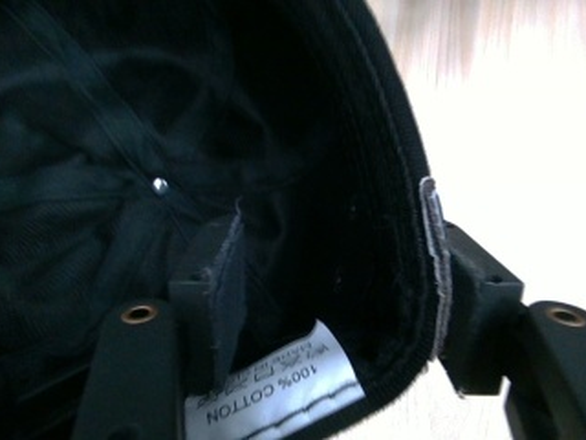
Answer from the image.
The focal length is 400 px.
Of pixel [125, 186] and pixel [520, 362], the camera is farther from pixel [125, 186].
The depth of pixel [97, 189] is 17.1 centimetres.
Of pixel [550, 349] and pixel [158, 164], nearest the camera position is pixel [550, 349].
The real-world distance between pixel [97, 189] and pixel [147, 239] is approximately 3.1 centimetres.
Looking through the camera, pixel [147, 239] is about 16.7 centimetres away.
